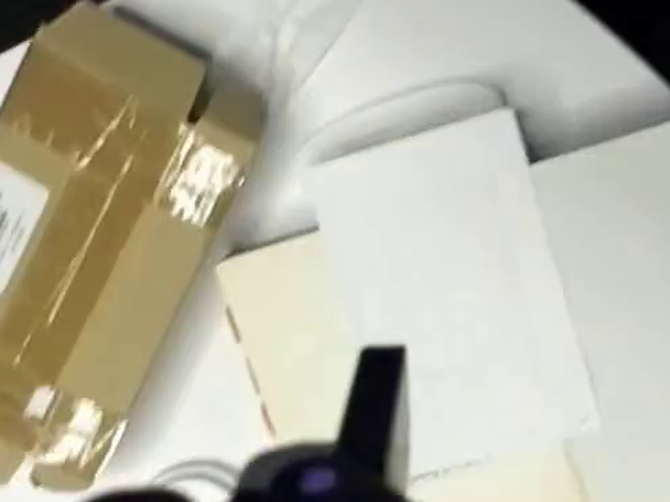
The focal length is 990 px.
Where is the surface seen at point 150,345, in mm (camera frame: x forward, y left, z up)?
(644, 112, -60)

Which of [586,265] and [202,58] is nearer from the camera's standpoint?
[586,265]

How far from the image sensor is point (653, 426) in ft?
2.022

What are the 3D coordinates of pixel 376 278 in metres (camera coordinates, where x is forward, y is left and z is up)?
(0.636, -0.028, -0.017)

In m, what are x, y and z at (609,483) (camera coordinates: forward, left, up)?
(0.627, -0.179, -0.152)

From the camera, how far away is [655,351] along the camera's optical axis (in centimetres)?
61.1

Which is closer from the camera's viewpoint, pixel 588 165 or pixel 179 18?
pixel 588 165

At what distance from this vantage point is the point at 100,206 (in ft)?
2.090

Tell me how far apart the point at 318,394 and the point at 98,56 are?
0.250 metres

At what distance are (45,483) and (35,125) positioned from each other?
22.9 cm

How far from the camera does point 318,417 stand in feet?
2.141

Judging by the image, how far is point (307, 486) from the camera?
0.116 metres

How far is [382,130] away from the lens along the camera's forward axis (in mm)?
659

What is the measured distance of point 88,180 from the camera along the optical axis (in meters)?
0.638

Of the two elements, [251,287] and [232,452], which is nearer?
[251,287]

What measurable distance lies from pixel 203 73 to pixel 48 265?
0.502 feet

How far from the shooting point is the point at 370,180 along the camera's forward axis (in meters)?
0.632

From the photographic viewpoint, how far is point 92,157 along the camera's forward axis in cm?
63.6

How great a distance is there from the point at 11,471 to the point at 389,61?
36.1 cm

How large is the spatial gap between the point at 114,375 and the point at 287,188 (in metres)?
0.162

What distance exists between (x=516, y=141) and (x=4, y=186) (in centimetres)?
31.7
